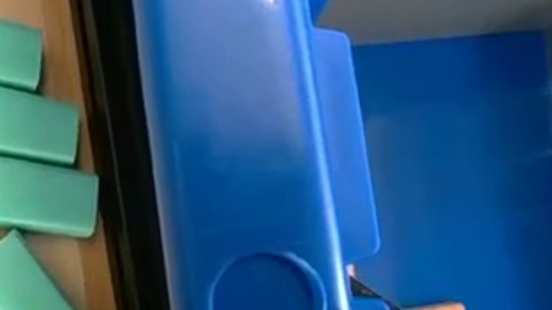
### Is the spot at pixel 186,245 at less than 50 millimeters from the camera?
No

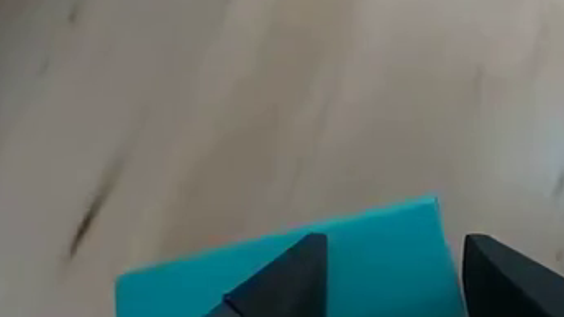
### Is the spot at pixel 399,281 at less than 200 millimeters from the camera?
Yes

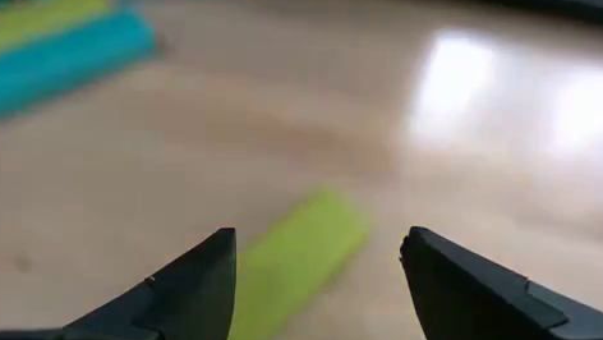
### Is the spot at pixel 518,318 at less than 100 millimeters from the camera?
Yes

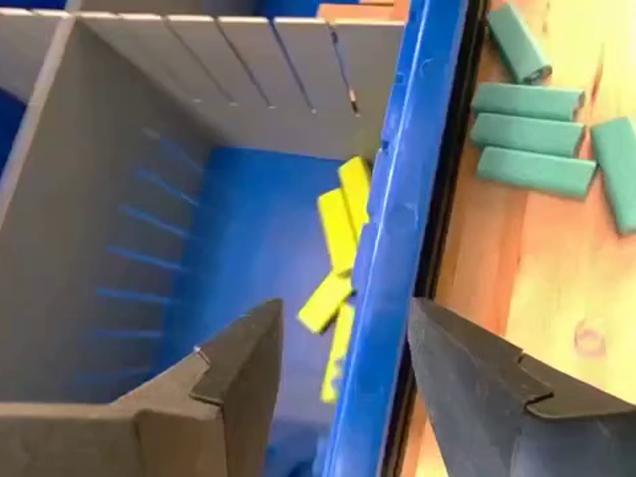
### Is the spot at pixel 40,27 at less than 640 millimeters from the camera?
Yes

